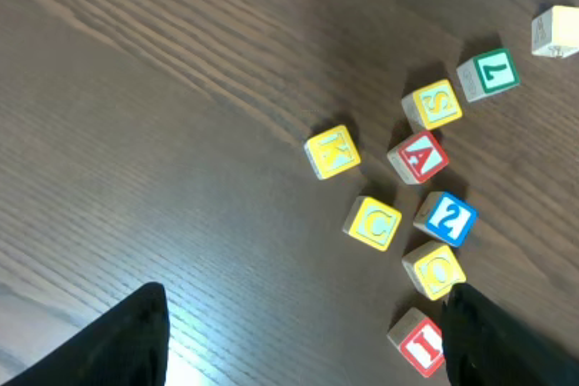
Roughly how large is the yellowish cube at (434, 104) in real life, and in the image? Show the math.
True size ≈ 3.7 cm
Edge pixels: (408, 116), (455, 96)
Apparent size = √((455 − 408)² + (116 − 96)²) = 51 px
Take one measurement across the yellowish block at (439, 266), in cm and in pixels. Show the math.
True size ≈ 3.4 cm
Edge pixels: (413, 282), (454, 257)
Apparent size = √((454 − 413)² + (282 − 257)²) = 48 px
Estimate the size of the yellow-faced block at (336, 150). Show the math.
True size ≈ 3.4 cm
Edge pixels: (310, 162), (353, 143)
Apparent size = √((353 − 310)² + (162 − 143)²) = 47 px
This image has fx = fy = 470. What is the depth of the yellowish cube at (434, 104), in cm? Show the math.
Distance from the camera = focal length × true size / apparent size = 470 × 3.7 / 51 = 34.1 cm
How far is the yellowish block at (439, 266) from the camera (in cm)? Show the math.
Distance from the camera = focal length × true size / apparent size = 470 × 3.4 / 48 = 33.3 cm
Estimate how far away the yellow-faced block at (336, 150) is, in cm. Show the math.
Distance from the camera = focal length × true size / apparent size = 470 × 3.4 / 47 = 34.0 cm
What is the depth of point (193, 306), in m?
0.34
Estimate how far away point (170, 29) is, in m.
0.36
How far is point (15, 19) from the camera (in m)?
0.35
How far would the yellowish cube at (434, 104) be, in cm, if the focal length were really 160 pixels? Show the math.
Distance from the camera = focal length × true size / apparent size = 160 × 3.7 / 51 = 11.6 cm
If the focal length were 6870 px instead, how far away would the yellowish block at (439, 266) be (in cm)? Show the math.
Distance from the camera = focal length × true size / apparent size = 6870 × 3.4 / 48 = 486.6 cm
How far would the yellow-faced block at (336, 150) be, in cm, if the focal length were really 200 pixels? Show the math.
Distance from the camera = focal length × true size / apparent size = 200 × 3.4 / 47 = 14.5 cm
